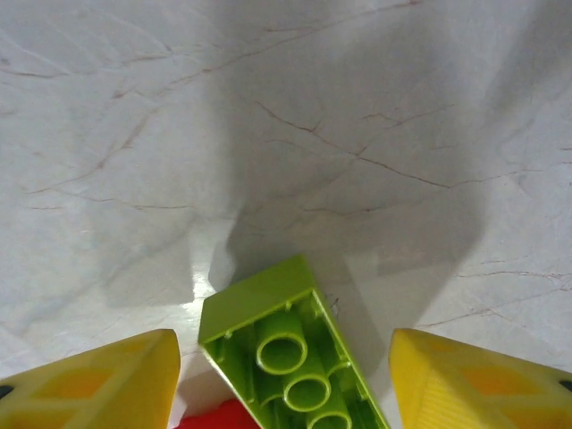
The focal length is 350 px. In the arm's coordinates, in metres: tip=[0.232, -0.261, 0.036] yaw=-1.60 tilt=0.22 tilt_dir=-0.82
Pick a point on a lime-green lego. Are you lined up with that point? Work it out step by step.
Lime-green lego: pixel (271, 335)
Spot straight below the gripper: (283, 348)
Gap right in the picture ≈ -0.004 m
Gap up in the picture ≈ 0.007 m
Picture right, in the arm's axes = (cos(yaw), sin(yaw)) = (cos(-1.60), sin(-1.60)) = (-0.029, -1.000)
Picture up, in the arm's axes = (-sin(yaw), cos(yaw)) = (1.000, -0.029)
Move = gap right × picture right + gap up × picture up = -0.004 × (-0.029, -1.000) + 0.007 × (1.000, -0.029) = (0.007, 0.004) m
New position = tip + move = (0.232, -0.261) + (0.007, 0.004) = (0.239, -0.257) m
Length of the move = √(0.007² + 0.004²) = 0.008 m
Lined up (within 0.02 m)? 0.008 < 0.02, so yes
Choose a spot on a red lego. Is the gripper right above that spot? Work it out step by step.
Red lego: pixel (231, 416)
Spot straight below the gripper: (283, 348)
Gap right in the picture ≈ -0.015 m
Gap up in the picture ≈ -0.033 m
Picture right, in the arm's axes = (cos(yaw), sin(yaw)) = (cos(-1.60), sin(-1.60)) = (-0.029, -1.000)
Picture up, in the arm's axes = (-sin(yaw), cos(yaw)) = (1.000, -0.029)
Move = gap right × picture right + gap up × picture up = -0.015 × (-0.029, -1.000) + (-0.033) × (1.000, -0.029) = (-0.033, 0.016) m
New position = tip + move = (0.232, -0.261) + (-0.033, 0.016) = (0.199, -0.245) m
Length of the move = √((-0.033)² + 0.016²) = 0.037 m
Lined up (within 0.02 m)? 0.037 ≥ 0.02, so no
